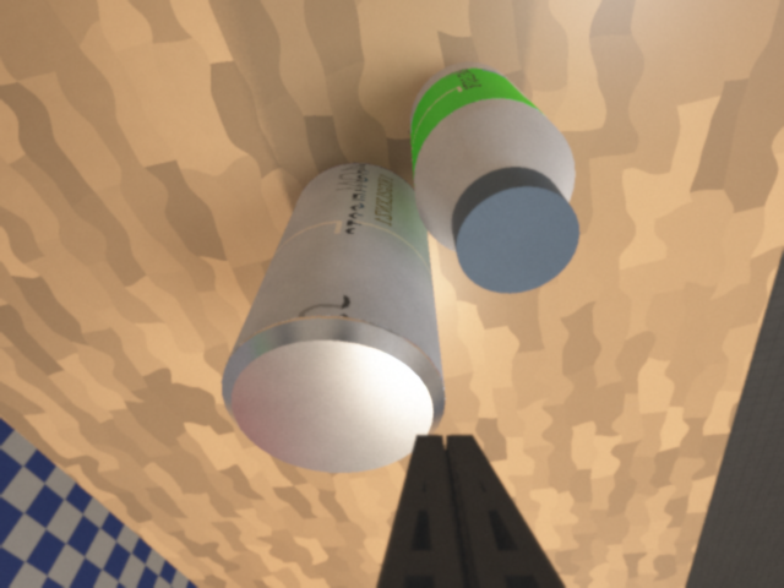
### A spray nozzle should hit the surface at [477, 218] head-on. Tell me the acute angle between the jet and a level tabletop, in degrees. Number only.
89

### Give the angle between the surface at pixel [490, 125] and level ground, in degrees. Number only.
63

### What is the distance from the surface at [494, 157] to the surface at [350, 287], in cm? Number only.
5.2

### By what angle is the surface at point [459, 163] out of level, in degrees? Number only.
63

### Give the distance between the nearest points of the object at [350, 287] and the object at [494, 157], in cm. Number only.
1.2

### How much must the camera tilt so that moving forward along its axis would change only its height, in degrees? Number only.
36

